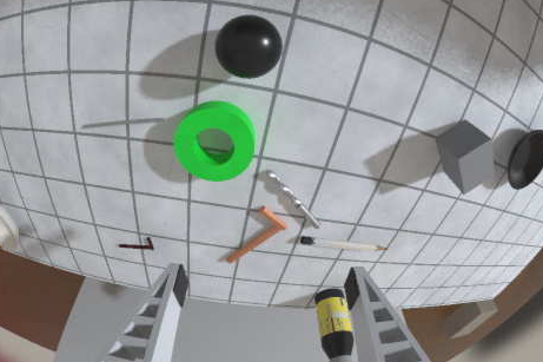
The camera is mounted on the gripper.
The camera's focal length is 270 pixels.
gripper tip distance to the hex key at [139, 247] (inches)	9.1
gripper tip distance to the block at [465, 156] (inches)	7.6
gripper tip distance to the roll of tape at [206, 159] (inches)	5.0
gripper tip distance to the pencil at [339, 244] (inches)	7.5
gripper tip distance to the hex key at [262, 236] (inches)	6.4
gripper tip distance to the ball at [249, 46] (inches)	4.8
